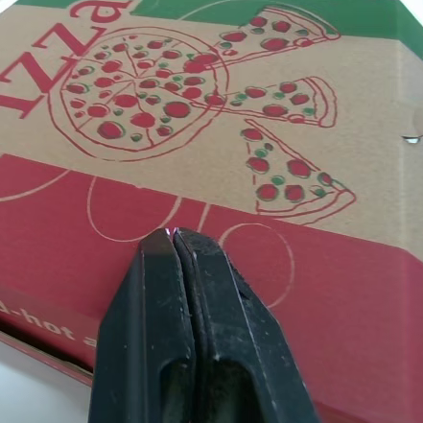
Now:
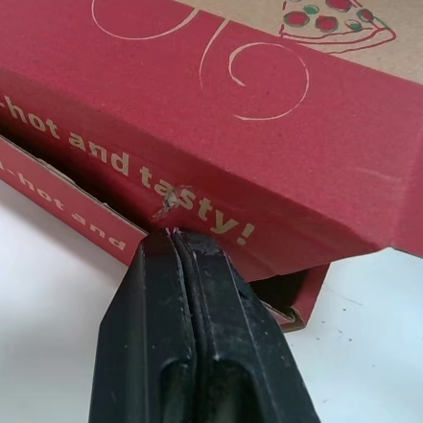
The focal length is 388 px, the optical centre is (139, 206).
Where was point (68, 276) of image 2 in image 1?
out of view
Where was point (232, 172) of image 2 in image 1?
hidden
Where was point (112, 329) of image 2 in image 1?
on the gripper
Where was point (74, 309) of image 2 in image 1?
out of view
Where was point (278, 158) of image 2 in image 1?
hidden
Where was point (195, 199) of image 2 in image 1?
hidden
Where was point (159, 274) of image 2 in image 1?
on the gripper
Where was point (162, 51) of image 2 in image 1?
hidden
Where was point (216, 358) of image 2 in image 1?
on the gripper
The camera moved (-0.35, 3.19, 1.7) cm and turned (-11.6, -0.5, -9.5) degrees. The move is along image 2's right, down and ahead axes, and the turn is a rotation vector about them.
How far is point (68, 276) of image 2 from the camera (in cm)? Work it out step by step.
In image 1: out of view, so can't triangulate
Depth by eye ≈ 16.4 cm
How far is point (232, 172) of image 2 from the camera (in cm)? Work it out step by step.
In image 1: hidden, so can't triangulate
Depth by eye ≈ 7.5 cm
